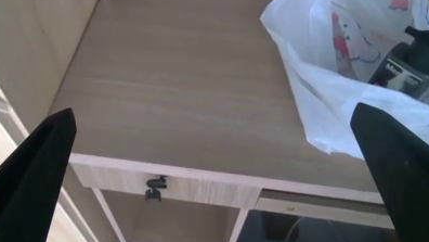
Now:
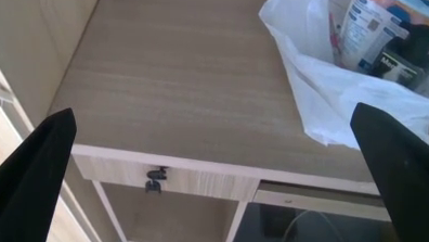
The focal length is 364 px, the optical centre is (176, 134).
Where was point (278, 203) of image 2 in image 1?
[281, 210]
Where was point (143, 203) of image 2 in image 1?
[143, 210]
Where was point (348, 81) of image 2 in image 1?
[351, 91]
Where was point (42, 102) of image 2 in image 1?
[40, 109]
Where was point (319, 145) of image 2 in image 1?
[321, 154]
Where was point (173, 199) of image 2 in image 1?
[174, 206]
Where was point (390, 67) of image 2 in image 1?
[395, 74]
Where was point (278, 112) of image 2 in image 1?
[280, 119]
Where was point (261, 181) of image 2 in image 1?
[263, 190]
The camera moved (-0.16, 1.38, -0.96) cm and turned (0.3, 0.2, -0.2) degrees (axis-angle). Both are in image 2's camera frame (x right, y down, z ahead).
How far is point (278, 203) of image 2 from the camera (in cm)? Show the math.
Same point in image 1: (281, 210)
Lens distortion: small
Corrected for the turn = (281, 210) rotated by (-0.3, -0.2, 0.2) degrees = (279, 212)
Shift in y = 212 − 203 = 9 px, too small to triangulate
Depth ≈ 57.7 cm
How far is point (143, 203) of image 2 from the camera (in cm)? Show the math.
Same point in image 1: (143, 210)
Lens distortion: small
Corrected for the turn = (143, 210) rotated by (-0.3, -0.2, 0.2) degrees = (141, 212)
Shift in y = 212 − 203 = 9 px, too small to triangulate
Depth ≈ 104.8 cm
